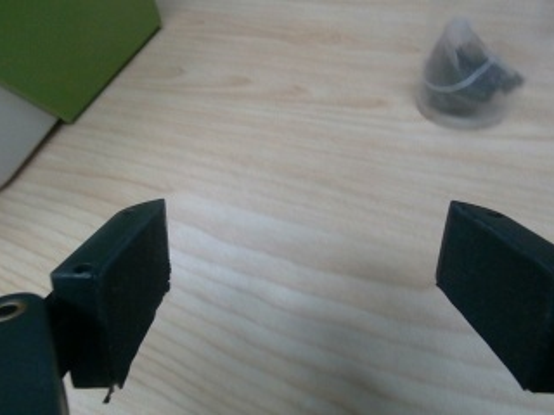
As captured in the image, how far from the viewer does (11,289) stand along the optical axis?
165 mm

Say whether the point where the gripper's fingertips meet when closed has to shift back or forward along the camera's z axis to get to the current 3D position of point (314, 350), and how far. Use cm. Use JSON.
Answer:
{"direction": "forward", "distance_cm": 2.7}

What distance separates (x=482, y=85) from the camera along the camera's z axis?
0.18m

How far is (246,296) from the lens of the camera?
6.08 inches

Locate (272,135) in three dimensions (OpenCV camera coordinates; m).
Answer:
(-0.003, -0.040, 0.209)

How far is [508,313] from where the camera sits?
77 millimetres

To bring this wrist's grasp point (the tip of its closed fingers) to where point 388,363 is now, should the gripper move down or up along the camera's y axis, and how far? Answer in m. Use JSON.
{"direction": "down", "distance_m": 0.050}

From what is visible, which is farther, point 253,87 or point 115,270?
point 253,87

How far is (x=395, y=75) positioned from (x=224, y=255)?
0.505 ft

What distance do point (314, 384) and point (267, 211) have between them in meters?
0.08

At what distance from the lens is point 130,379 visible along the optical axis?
139 millimetres

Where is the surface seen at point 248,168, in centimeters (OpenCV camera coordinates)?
(-1.5, -2.0, 19.6)

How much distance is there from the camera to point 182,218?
181 mm

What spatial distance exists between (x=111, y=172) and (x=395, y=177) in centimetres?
14.9

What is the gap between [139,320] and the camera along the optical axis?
7.9cm

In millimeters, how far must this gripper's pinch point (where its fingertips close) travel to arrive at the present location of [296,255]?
53

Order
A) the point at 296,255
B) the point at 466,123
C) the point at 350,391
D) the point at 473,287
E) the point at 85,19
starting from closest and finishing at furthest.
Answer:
the point at 473,287 < the point at 350,391 < the point at 296,255 < the point at 466,123 < the point at 85,19

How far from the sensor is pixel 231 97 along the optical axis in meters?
0.23

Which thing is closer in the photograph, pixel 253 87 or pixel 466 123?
pixel 466 123

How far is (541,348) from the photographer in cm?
6.9

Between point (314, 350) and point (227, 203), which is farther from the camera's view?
point (227, 203)

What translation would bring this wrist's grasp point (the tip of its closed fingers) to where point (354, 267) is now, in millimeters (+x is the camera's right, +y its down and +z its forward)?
(27, 19, 46)

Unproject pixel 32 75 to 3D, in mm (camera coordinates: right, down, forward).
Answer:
(-132, -71, 197)

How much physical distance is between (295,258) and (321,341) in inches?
1.43

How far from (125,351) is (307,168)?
13.7cm

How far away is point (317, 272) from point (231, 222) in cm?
4.7

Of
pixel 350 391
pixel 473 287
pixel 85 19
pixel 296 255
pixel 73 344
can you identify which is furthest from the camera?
pixel 85 19
